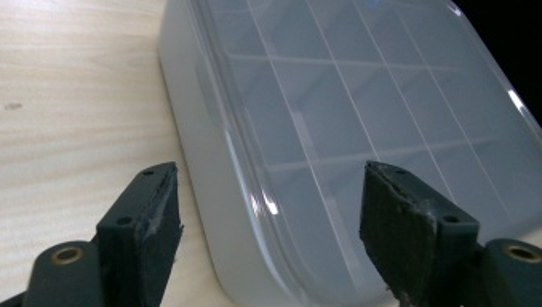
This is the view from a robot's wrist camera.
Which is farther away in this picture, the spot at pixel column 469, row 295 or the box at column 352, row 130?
The box at column 352, row 130.

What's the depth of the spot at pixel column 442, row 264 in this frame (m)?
About 0.072 meters from the camera.

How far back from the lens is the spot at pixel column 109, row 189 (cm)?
Roughly 20.6 centimeters from the viewpoint.

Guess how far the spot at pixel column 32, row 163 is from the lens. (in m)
I'd say 0.190 meters.

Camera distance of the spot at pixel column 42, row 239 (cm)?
Approximately 17.6 centimeters.

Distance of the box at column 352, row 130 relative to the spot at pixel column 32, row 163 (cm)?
Best guess: 19.8 centimeters.

